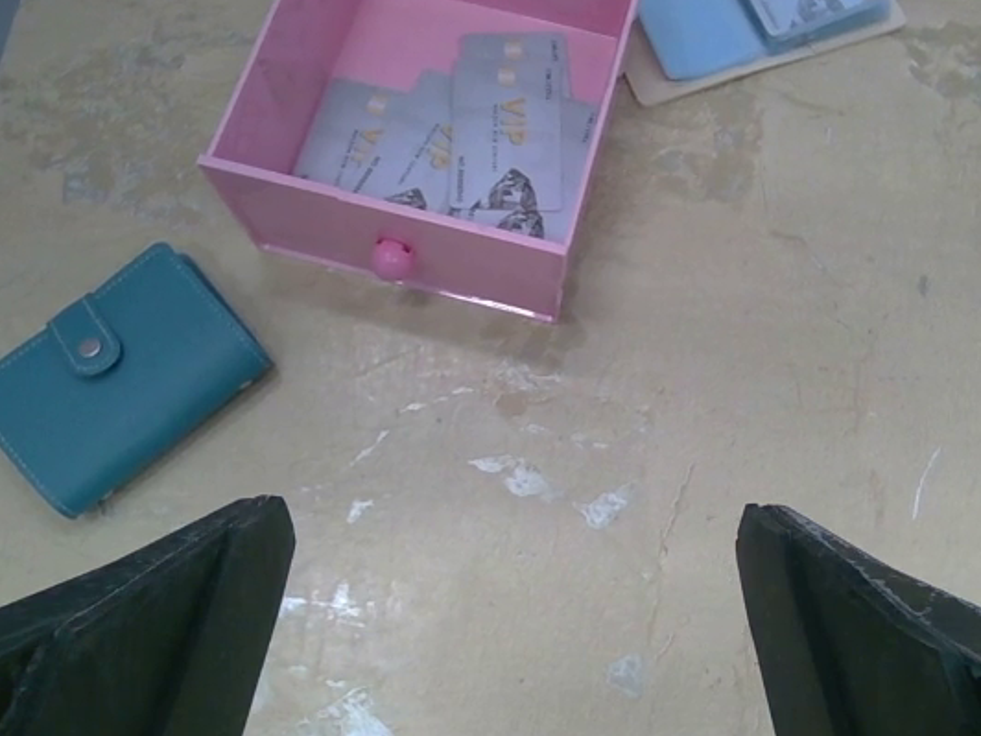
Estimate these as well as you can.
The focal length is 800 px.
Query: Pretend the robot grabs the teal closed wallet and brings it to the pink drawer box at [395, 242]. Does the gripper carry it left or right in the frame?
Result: Right.
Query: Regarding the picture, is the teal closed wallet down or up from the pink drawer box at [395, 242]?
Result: Down.
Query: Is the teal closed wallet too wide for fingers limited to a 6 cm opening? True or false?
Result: True.
